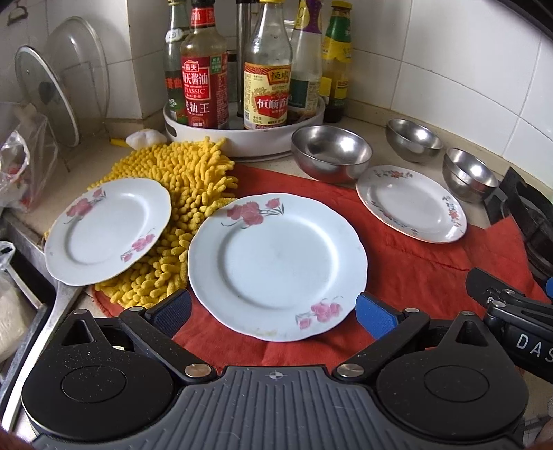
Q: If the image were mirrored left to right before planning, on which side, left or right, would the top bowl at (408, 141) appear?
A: Left
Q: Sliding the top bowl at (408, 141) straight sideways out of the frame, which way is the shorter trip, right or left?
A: Right
